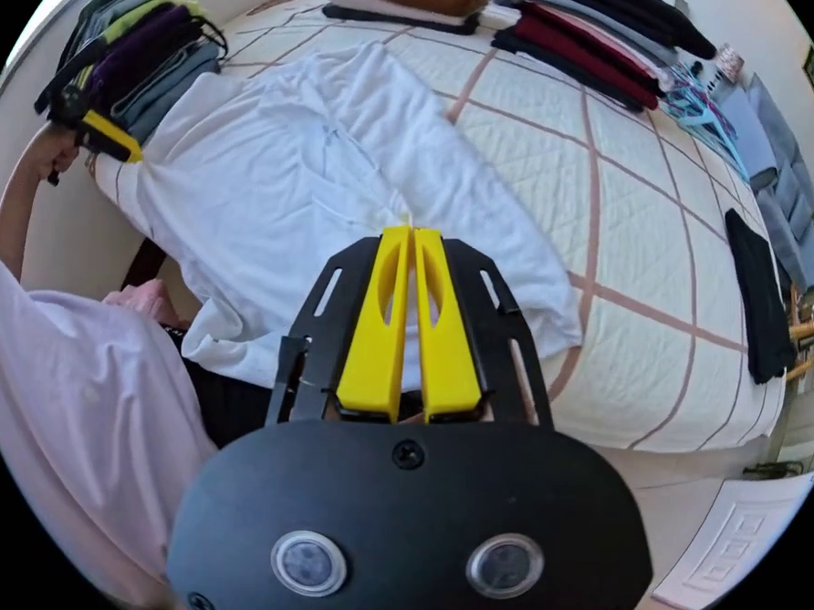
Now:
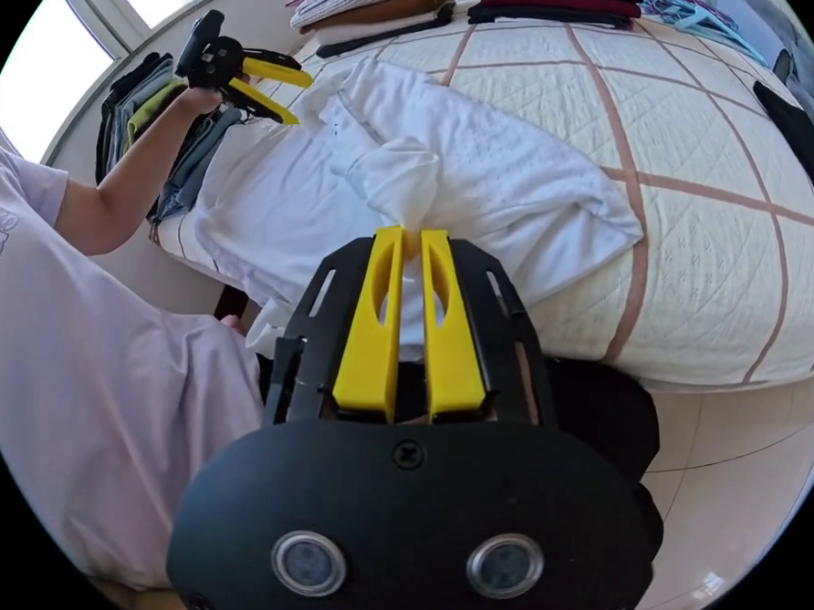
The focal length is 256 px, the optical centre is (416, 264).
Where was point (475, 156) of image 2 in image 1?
[468, 232]
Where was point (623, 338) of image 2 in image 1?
hidden
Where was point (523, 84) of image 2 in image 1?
[527, 152]
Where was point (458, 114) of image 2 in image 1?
[462, 172]
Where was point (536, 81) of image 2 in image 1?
[540, 153]
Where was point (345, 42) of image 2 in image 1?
[357, 10]
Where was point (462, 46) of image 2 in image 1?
[478, 73]
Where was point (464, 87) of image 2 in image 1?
[470, 131]
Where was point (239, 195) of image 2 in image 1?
[194, 161]
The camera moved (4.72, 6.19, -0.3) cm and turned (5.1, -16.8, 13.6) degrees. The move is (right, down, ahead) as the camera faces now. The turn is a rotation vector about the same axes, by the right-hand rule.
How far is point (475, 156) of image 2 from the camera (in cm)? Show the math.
In image 1: (468, 232)
Lens distortion: small
With the camera's turn undone = (468, 232) rotated by (-5.1, 16.8, -13.6) degrees = (544, 231)
Parallax in y = 231 - 156 = 75 px
Pixels from centre = 231 - 264 = -33 px
Depth = (focal length * move down - pixels from centre * move ahead) / parallax = (256 * 6.19 - (-33) * (-0.3)) / 75 = (1584.64 - 9.9) / 75 = 1574.74 / 75 = 21.0 cm
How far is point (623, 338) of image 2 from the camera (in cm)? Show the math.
In image 1: hidden, so can't triangulate
Depth by eye ~ 14.9 cm
